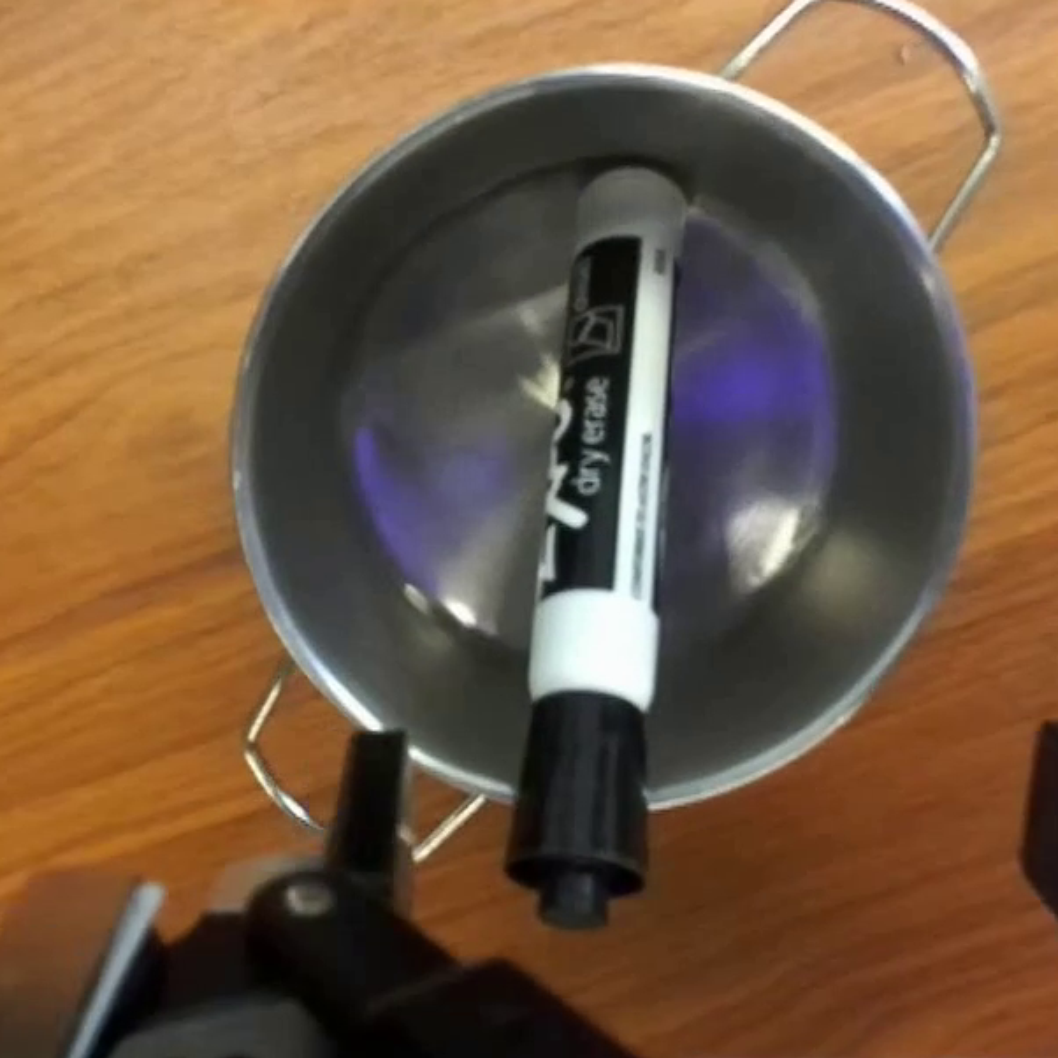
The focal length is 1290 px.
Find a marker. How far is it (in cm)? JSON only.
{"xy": [610, 422], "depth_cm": 20.0}
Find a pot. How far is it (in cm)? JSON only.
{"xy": [898, 442], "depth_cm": 19.8}
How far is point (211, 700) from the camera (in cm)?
25.4
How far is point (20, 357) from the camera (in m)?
0.242
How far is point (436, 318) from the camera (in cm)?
23.0
